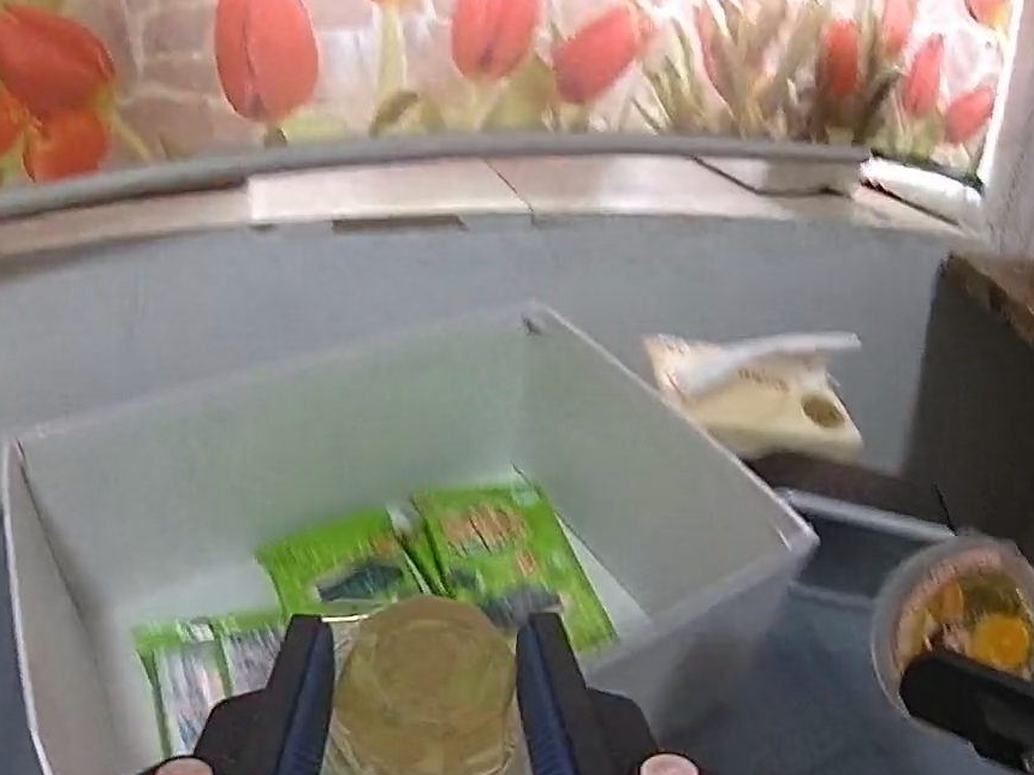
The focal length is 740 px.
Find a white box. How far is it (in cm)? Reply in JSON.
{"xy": [141, 511], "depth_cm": 35.0}
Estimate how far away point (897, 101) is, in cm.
54.1
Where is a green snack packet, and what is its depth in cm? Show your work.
Pixel: (342, 565)
Endpoints: (276, 589), (405, 547)
Apparent size = sqrt((405 - 276)**2 + (589 - 547)**2) = 136 px
Physical size ~ 7.0 cm
Distance = focal length * physical size / apparent size = 740 * 7.0 / 136 = 38.1 cm
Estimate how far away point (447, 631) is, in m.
0.126
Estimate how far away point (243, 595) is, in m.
0.382
